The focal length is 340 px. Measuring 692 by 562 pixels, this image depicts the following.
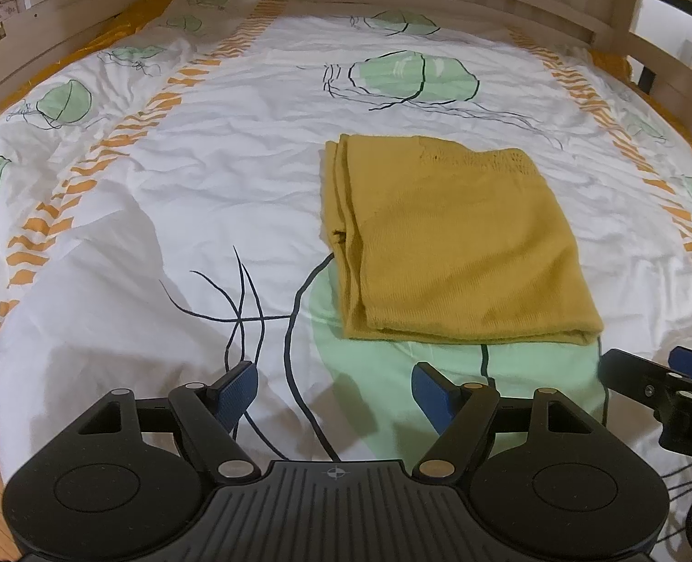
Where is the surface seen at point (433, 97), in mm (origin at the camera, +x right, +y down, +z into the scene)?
(143, -297, 479)

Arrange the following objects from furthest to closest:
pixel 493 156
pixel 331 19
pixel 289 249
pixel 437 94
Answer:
pixel 331 19
pixel 437 94
pixel 493 156
pixel 289 249

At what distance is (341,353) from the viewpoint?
0.691ft

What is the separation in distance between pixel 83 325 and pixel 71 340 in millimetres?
14

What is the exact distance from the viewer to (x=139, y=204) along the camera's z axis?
0.289 m

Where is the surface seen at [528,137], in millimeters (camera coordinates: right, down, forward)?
(261, -205, 404)

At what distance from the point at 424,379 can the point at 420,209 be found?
169 millimetres

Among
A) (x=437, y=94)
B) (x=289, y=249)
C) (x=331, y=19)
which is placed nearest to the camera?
(x=289, y=249)

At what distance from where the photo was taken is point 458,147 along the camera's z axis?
322mm

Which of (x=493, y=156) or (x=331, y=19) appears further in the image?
(x=331, y=19)

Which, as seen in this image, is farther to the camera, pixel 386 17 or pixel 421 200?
pixel 386 17

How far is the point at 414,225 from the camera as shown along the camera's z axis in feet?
0.822

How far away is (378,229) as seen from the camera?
0.247m

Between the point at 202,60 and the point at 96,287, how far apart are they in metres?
0.632

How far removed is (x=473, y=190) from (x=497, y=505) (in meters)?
0.271

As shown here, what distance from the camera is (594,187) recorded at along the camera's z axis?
0.345m

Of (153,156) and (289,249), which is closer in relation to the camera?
(289,249)

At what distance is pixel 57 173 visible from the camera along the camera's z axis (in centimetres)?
33.1

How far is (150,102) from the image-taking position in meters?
0.476

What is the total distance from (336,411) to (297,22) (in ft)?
3.338

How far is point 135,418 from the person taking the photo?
7.1 cm

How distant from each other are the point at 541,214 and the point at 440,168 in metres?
0.101

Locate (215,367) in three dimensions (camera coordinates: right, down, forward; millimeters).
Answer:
(-82, 54, 198)
